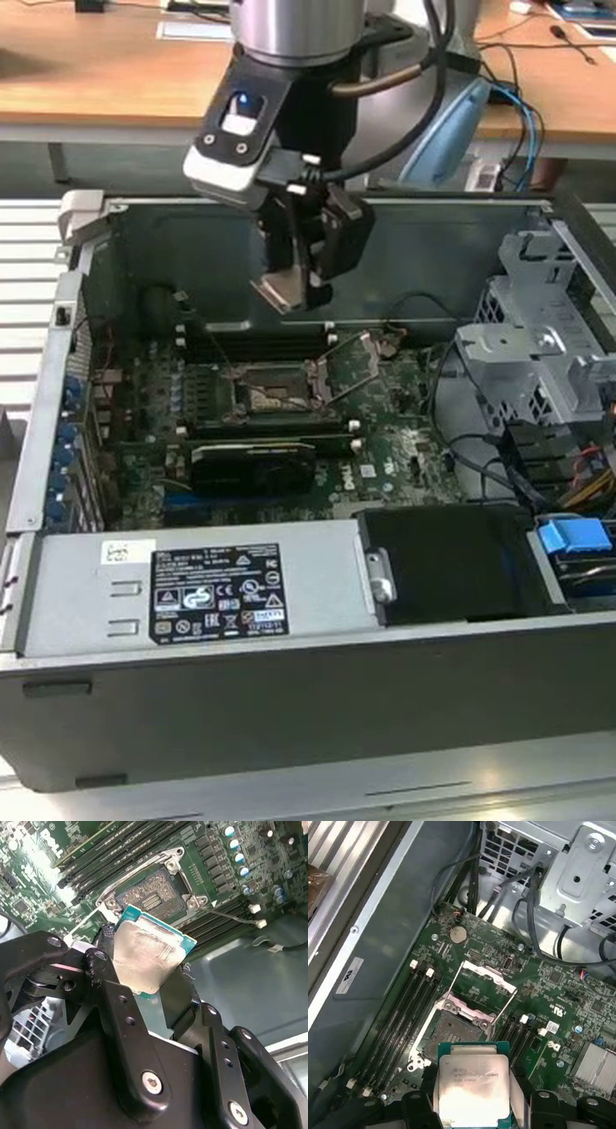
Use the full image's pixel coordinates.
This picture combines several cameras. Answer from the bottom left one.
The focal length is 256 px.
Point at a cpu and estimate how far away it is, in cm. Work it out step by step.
Location: (147, 959)
Edges: (114, 937), (173, 971)
Apparent size = √((173 - 114)² + (971 - 937)²) = 68 px
True size ≈ 4.1 cm
Distance = focal length · true size / apparent size = 256 · 4.1 / 68 = 15.4 cm
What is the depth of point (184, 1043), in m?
0.111
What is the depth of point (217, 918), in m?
0.277
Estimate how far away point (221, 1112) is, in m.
0.065
